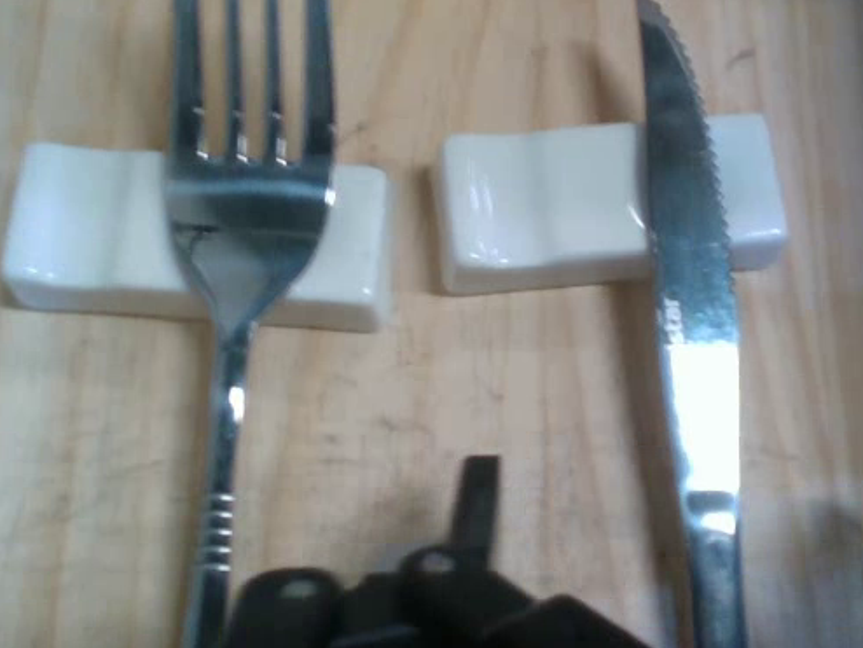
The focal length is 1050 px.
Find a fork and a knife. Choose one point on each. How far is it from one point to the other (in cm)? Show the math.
Fork: pixel (248, 215), depth ≈ 21.1 cm
Knife: pixel (694, 297), depth ≈ 22.3 cm
Gap across the image ≈ 9.2 cm
Depth gap = 22.3 − 21.1 = 1.2 cm
Straight-line distance = √(gap across the image² + depth gap²) = √(9.2² + 1.2²) = 9.3 cm
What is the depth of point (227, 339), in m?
0.208
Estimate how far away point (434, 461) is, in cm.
22.2
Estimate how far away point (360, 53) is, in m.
0.249
